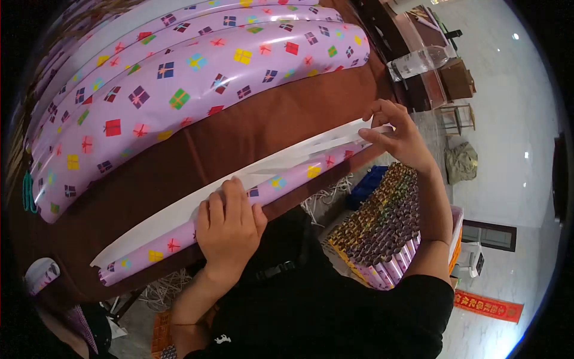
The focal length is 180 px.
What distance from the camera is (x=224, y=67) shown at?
184 mm

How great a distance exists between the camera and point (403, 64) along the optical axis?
0.34 meters

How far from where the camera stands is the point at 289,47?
21.8 centimetres

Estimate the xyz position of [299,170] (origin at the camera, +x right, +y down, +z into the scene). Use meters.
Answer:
(0.018, -0.014, 0.270)

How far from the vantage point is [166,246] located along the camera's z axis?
0.630 ft

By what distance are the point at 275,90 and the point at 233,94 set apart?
0.257 ft

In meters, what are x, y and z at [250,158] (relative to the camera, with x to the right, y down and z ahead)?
(-0.053, -0.032, 0.266)

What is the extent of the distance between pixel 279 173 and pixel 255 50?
0.586 feet

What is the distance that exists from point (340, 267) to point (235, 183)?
3.146 ft

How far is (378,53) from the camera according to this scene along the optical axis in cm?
38.4

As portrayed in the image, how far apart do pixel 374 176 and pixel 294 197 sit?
138.8cm

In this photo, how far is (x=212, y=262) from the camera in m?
0.21

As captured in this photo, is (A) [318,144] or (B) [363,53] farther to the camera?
(B) [363,53]

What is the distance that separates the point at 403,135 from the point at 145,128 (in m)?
0.33

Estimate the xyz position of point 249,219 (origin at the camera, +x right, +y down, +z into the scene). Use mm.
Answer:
(-47, 49, 222)

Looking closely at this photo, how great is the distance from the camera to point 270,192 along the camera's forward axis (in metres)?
0.25

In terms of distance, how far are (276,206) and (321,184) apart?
3.51 inches

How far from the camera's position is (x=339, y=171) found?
33.4 centimetres

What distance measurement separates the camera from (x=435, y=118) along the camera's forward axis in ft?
7.06
